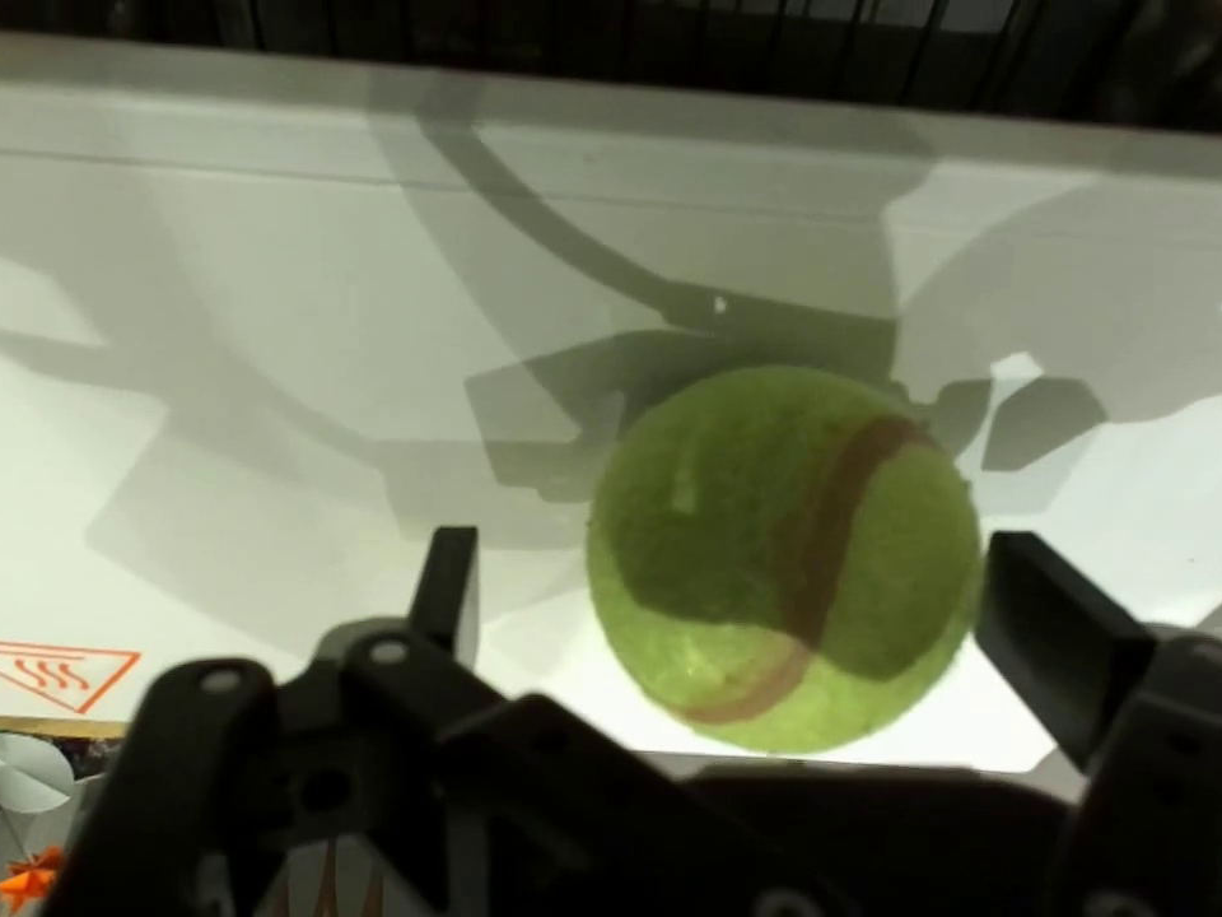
**Find the true width of the tennis ball at pixel column 788, row 543. (in inches)**
2.3 inches

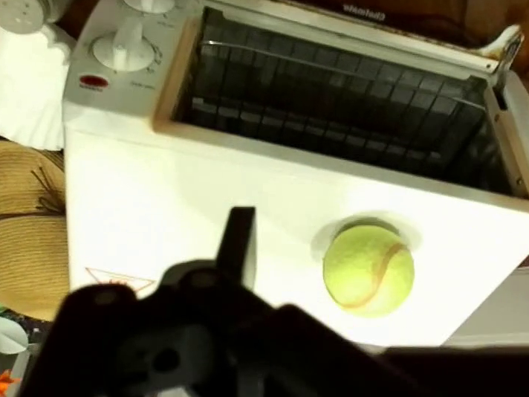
**Find the true width of the fuzzy yellow-green tennis ball. (in inches)**
2.4 inches

